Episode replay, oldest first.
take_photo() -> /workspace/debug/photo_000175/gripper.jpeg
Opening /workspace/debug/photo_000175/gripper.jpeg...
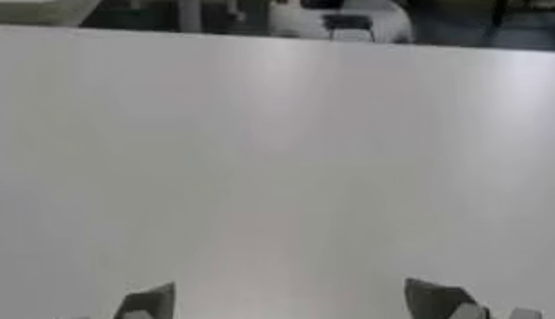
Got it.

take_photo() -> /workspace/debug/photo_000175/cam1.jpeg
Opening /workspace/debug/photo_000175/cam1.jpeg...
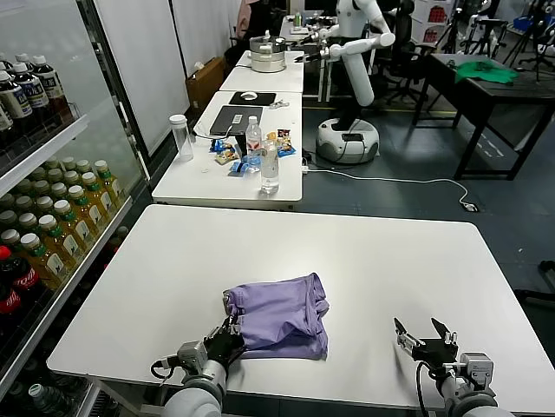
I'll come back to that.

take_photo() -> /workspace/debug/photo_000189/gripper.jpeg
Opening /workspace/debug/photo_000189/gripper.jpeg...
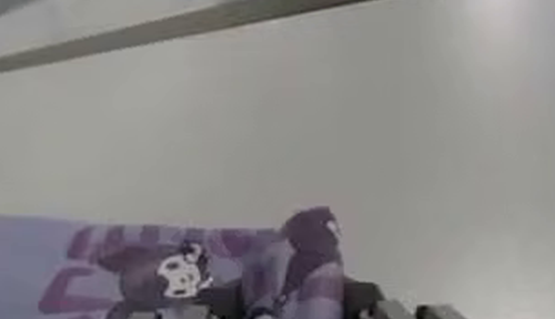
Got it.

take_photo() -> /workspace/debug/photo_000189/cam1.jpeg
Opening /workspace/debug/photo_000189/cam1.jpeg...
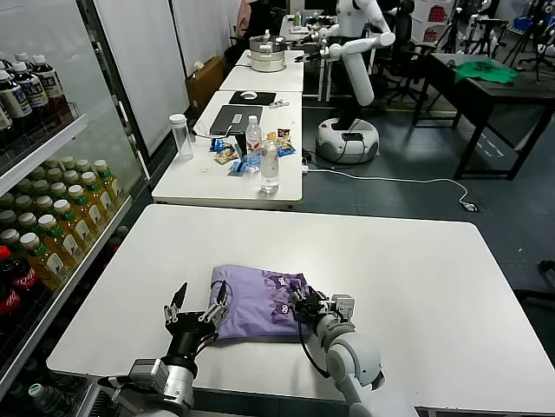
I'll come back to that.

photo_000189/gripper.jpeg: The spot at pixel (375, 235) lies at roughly 25.5 cm from the camera.
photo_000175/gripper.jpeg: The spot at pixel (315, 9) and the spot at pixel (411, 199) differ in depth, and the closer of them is the spot at pixel (411, 199).
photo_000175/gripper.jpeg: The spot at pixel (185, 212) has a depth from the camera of 36.1 cm.
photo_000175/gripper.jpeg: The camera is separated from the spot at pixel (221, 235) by 34.3 cm.
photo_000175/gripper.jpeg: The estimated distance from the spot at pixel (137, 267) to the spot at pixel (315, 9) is 222.4 cm.
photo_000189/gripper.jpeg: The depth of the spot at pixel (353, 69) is 39.1 cm.
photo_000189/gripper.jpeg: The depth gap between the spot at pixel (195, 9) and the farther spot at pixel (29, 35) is 12.9 cm.
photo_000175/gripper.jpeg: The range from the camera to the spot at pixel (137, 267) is 31.9 cm.
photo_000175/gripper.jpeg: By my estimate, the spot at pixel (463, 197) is 37.8 cm from the camera.
